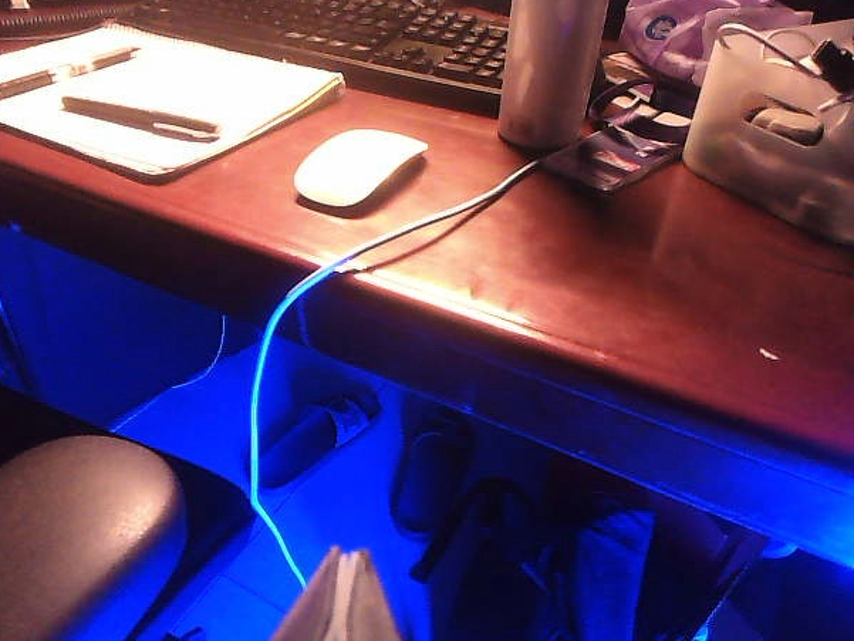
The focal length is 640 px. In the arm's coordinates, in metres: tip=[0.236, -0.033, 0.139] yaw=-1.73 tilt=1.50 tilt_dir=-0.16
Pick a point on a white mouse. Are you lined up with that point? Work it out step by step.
White mouse: at (361, 167)
Going straight down, the gripper lands: below the image
Error right in the image ≈ -0.028 m
Error up in the image ≈ 0.346 m
Image right, in the arm's axes = (cos(yaw), sin(yaw)) = (cos(-1.73), sin(-1.73)) = (-0.159, -0.987)
Image up, in the arm's axes = (-sin(yaw), cos(yaw)) = (0.987, -0.159)
Move = error right × image right + error up × image up = -0.028 × (-0.159, -0.987) + 0.346 × (0.987, -0.159) = (0.346, -0.027) m
Target = tip + move = (0.236, -0.033) + (0.346, -0.027) = (0.582, -0.060) m
Distance to move = √(0.346² + (-0.027)²) = 0.347 m
Lined up (within 0.02 m)? 0.347 ≥ 0.02, so no
